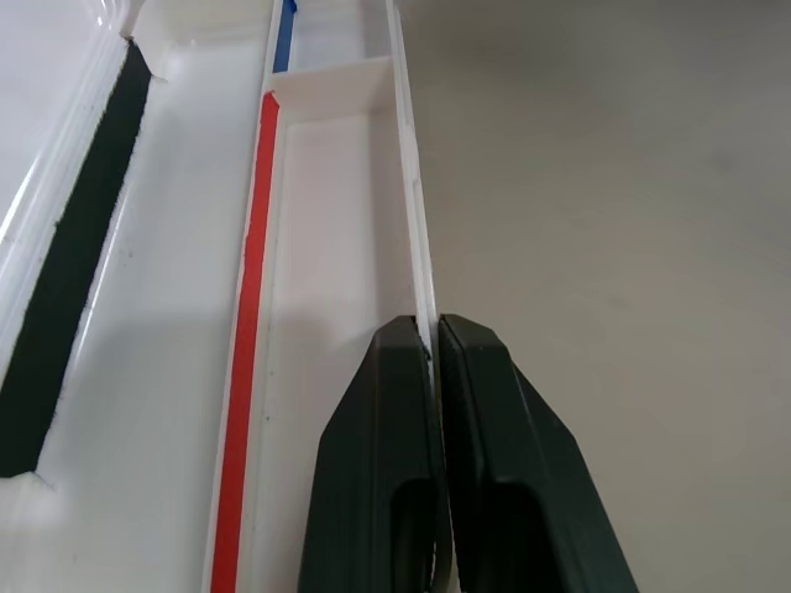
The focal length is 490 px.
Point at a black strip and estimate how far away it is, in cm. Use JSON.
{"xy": [40, 358], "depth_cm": 10.5}
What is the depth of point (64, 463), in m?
0.105
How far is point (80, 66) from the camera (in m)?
0.135
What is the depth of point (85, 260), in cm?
12.2
